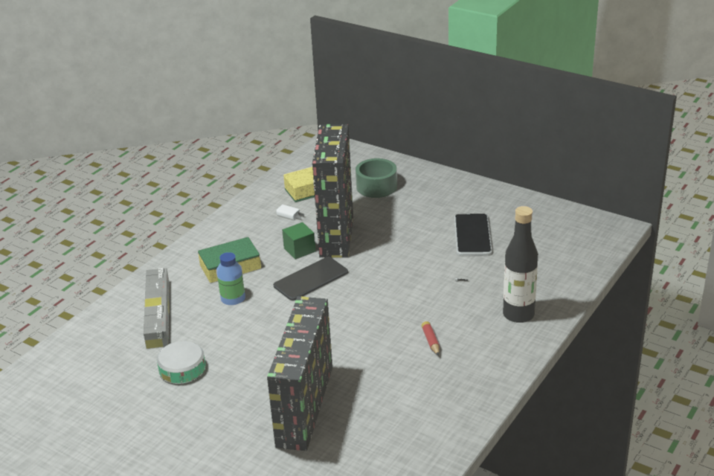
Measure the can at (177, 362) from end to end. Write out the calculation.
True span ≈ 8.4 cm
Edge pixels: (157, 362), (204, 362)
Apparent span = 204 - 157 = 47 px
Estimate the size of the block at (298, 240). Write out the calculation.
True span ≈ 6.9 cm
Edge pixels: (283, 246), (314, 234)
Apparent span = sqrt((314 - 283)^2 + (246 - 234)^2) = 33 px
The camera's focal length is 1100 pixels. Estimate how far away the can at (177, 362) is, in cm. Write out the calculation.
Distance from the camera = focal length * true span / apparent span = 1100 * 8.4 / 47 = 196.6 cm
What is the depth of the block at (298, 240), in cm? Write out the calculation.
Distance from the camera = focal length * true span / apparent span = 1100 * 6.9 / 33 = 230.0 cm
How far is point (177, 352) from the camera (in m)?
1.983
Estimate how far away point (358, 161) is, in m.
2.588
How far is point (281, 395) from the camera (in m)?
1.752
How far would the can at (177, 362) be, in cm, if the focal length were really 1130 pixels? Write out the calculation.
Distance from the camera = focal length * true span / apparent span = 1130 * 8.4 / 47 = 202.0 cm
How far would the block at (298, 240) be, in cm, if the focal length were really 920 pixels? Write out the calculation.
Distance from the camera = focal length * true span / apparent span = 920 * 6.9 / 33 = 192.4 cm
